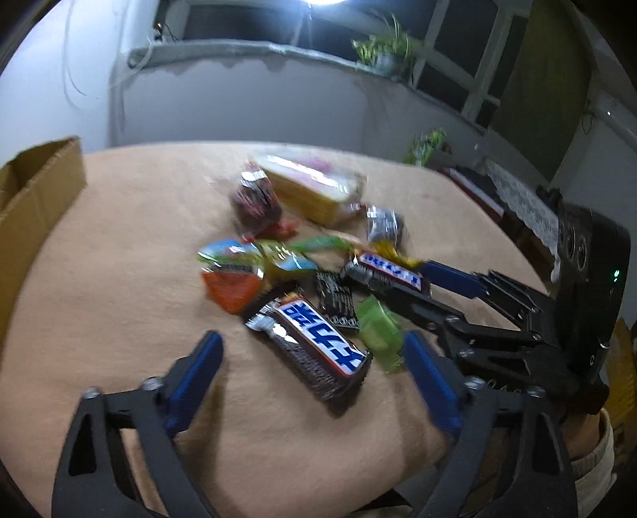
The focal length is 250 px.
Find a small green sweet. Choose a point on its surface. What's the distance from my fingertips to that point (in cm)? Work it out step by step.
Where the fingertips would meet: at (312, 329), depth ≈ 13.1 cm
Small green sweet: at (381, 333), depth ≈ 14.4 cm
Forward = object depth − fingertip depth = 14.4 − 13.1 = 1.3 cm
Right of the fingertips ≈ 4.3 cm
Down from the fingertips ≈ 0.8 cm
Straight-line distance = √(forward² + right² + down²) = √(1.3² + 4.3² + 0.8²) = 4.6 cm
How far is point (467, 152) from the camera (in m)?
0.97
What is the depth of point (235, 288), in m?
0.14
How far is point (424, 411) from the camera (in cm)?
12.4
